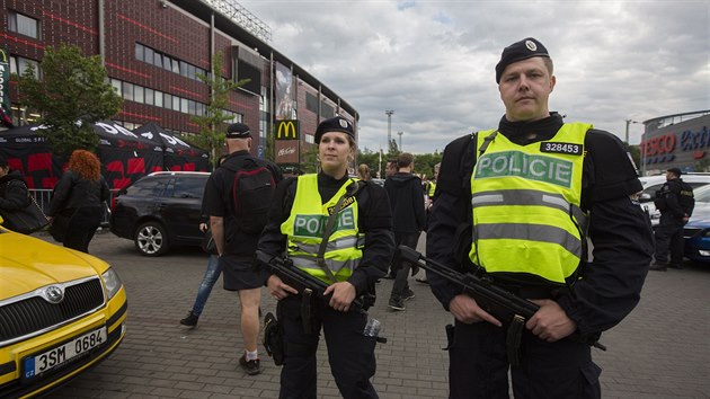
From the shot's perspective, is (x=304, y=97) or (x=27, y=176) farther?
(x=304, y=97)

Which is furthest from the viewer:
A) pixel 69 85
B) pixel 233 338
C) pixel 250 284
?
pixel 69 85

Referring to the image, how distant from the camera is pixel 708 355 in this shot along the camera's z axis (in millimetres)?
4219

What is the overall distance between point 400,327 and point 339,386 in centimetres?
274

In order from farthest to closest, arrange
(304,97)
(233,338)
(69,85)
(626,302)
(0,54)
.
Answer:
1. (304,97)
2. (69,85)
3. (0,54)
4. (233,338)
5. (626,302)

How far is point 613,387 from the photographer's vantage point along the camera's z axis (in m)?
3.47

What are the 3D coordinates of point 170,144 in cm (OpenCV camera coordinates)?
(-682, -202, 1633)

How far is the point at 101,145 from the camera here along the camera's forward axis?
1347cm

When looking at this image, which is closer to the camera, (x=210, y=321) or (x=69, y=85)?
(x=210, y=321)

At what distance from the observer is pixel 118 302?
11.1 ft

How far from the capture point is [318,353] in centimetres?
406

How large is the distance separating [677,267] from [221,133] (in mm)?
19583

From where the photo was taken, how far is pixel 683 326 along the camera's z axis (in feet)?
16.8

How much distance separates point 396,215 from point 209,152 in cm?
1800

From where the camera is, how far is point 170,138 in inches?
666

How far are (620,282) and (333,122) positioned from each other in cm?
159

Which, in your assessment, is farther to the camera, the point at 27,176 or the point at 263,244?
the point at 27,176

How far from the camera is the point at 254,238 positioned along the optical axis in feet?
11.9

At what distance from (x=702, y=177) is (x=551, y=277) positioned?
497 inches

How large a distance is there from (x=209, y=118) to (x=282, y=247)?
2138 centimetres

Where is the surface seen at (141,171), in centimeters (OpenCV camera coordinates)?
(-735, -95, 1518)

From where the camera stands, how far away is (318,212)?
2340mm

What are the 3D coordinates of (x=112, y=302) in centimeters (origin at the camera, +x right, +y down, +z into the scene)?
(-179, 76, 326)
